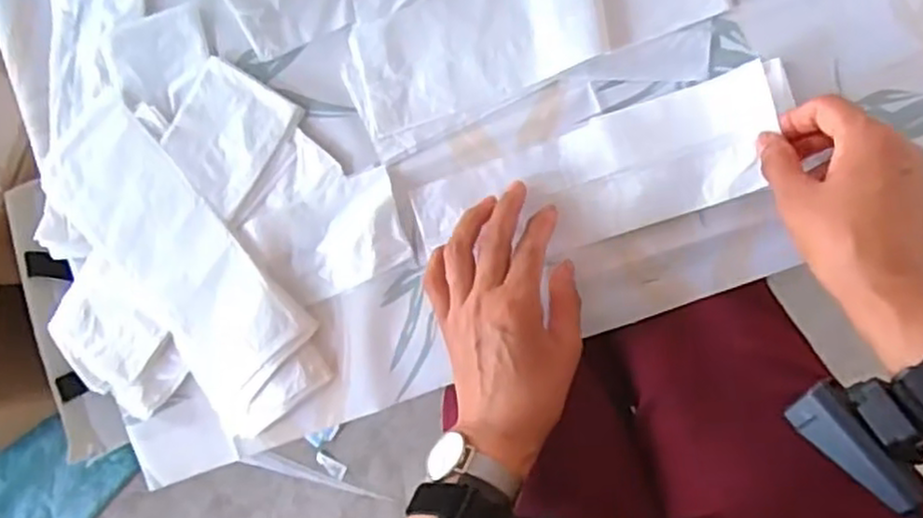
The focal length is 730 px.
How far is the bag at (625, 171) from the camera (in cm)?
49.5
